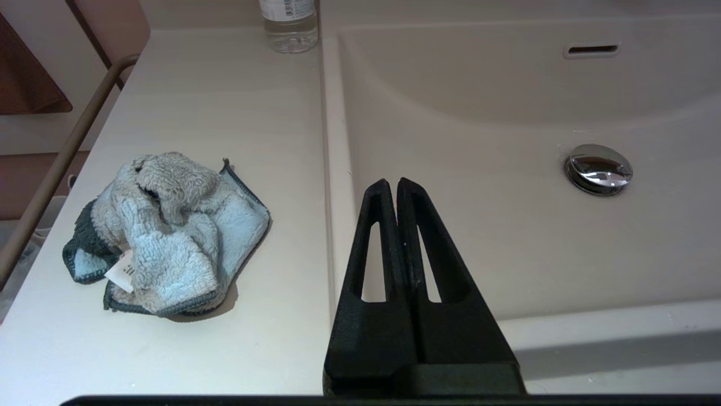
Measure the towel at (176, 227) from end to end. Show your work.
True size ≈ 14.4 cm
Edges: (104, 308), (231, 168)
Size in pixels = sqrt((231 - 104)^2 + (308 - 168)^2) = 189 px
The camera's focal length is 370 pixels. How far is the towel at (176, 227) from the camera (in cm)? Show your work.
Depth = focal length * true size / size in pixels = 370 * 14.4 / 189 = 28.2 cm
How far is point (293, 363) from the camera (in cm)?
23.2
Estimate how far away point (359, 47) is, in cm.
40.3
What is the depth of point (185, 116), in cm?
38.5
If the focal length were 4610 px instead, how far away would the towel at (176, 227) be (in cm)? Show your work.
Depth = focal length * true size / size in pixels = 4610 * 14.4 / 189 = 351.2 cm
